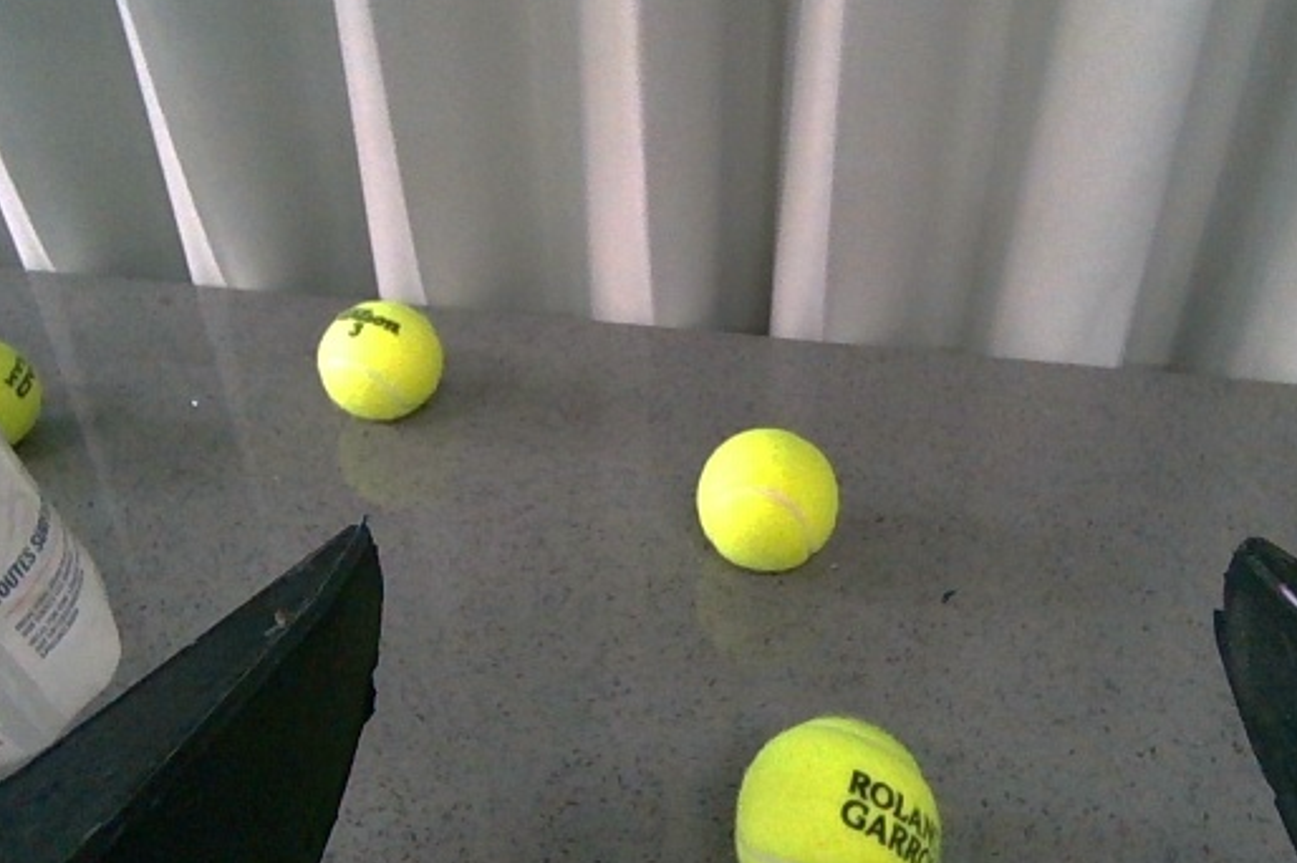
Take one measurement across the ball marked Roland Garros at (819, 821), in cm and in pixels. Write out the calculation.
Real span ≈ 6.4 cm
Edge pixels: (735, 821), (939, 821)
Span in the image = 939 − 735 = 204 px
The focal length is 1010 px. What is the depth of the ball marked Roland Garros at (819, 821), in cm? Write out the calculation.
Distance from the camera = focal length × real span / span in the image = 1010 × 6.4 / 204 = 31.7 cm
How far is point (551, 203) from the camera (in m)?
0.696
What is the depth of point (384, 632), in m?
0.448
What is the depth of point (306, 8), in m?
0.631
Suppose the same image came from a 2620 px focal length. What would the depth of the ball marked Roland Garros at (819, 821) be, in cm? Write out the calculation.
Distance from the camera = focal length × real span / span in the image = 2620 × 6.4 / 204 = 82.2 cm
